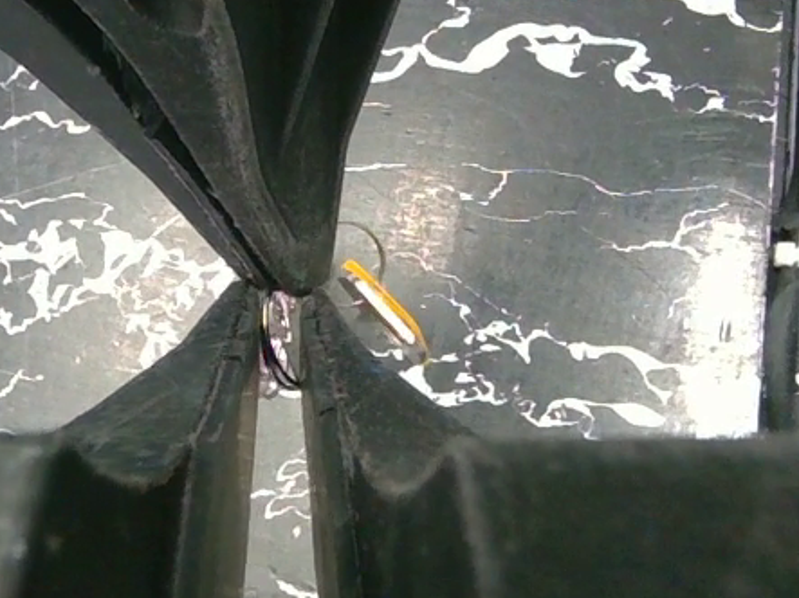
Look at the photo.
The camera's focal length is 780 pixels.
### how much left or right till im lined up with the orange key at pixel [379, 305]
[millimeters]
right by 35 mm

